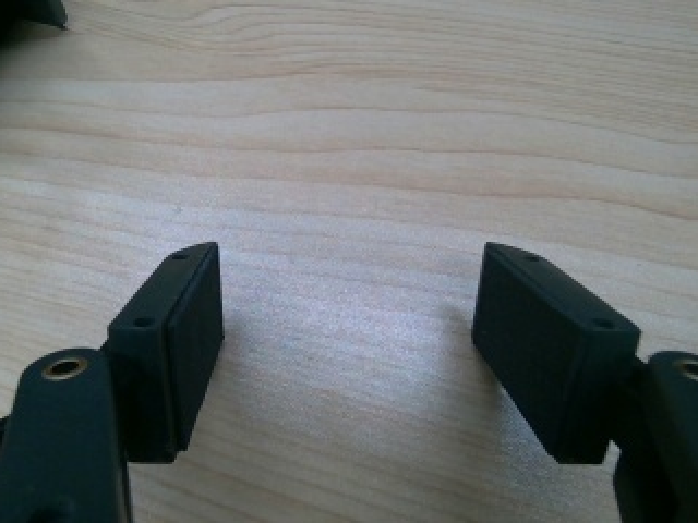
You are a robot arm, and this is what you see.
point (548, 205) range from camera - 5.1 inches
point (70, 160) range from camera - 5.0 inches
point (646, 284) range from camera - 4.7 inches
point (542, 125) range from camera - 5.7 inches
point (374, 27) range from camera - 6.4 inches
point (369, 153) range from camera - 5.3 inches
